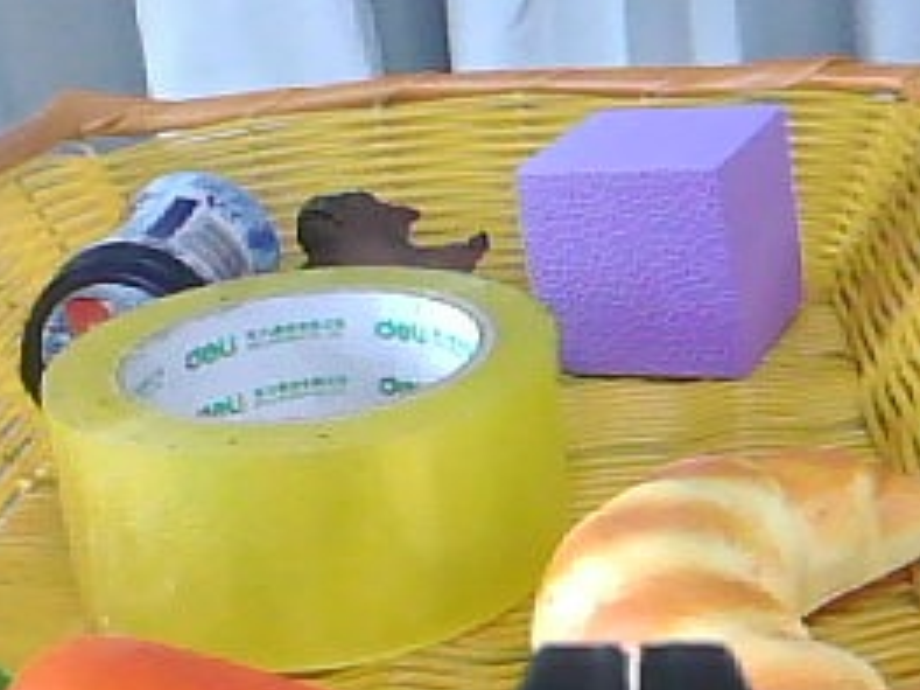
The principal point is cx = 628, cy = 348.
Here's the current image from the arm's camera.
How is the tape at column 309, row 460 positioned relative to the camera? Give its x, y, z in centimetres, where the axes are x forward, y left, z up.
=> (33.2, 6.2, -2.2)
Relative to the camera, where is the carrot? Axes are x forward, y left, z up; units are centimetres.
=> (26.4, 8.2, -5.1)
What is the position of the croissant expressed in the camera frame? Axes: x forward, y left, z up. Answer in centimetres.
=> (30.4, -1.5, -3.5)
